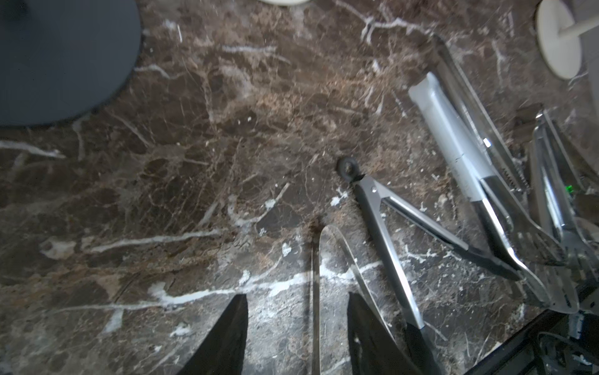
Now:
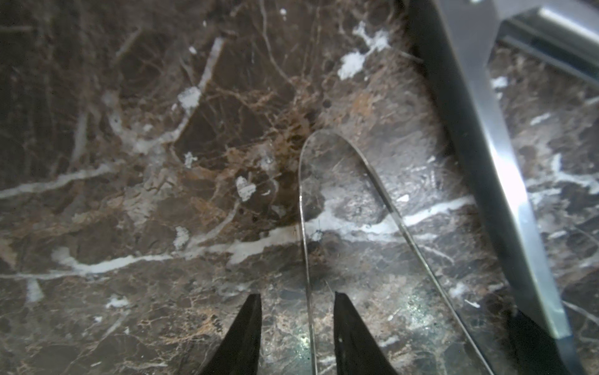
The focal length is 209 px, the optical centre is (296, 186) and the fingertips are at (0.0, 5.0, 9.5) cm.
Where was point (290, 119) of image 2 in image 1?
[310, 218]
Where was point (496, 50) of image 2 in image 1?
[381, 204]
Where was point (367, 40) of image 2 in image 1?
[340, 193]
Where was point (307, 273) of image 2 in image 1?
[310, 303]
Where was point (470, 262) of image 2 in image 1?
[384, 297]
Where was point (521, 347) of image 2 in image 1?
[411, 345]
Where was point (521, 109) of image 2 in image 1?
[391, 225]
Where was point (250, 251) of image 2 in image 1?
[281, 288]
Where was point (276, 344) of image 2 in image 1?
[285, 365]
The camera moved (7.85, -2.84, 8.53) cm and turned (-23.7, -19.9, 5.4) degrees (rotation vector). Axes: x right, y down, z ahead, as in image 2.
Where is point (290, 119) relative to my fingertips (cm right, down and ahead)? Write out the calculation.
Same point in image 1: (310, 218)
Lens distortion: small
With the camera's turn undone = (310, 218) rotated by (23.7, 19.9, -5.4) degrees = (389, 123)
Shift in x = 389 - 290 = 99 px
Pixels from centre = 389 - 296 = 93 px
Depth = (focal length * move right - pixels from centre * move ahead) / shift = (209 * 7.85 - 93 * 8.53) / 99 = (1640.65 - 793.29) / 99 = 847.36 / 99 = 8.6 cm
Right of the camera: about -0.3 cm
Down from the camera: about -2.6 cm
From the fingertips = (right, down, depth) - fingertips = (-0.3, -2.6, 8.6) - (0.0, 5.0, 9.5) = (-0.3, -7.6, -0.9) cm
If I closed now, would that point be between the fingertips? no
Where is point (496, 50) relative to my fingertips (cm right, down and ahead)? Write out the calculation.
Same point in image 1: (381, 204)
Lens distortion: small, but non-square pixels can throw off triangulation
Depth: about 7.8 cm
Right of the camera: about 7.4 cm
Down from the camera: about -4.7 cm
From the fingertips = (right, down, depth) - fingertips = (7.4, -4.7, 7.8) - (0.0, 5.0, 9.5) = (7.4, -9.7, -1.7) cm
If I closed now, would that point be between the fingertips? no
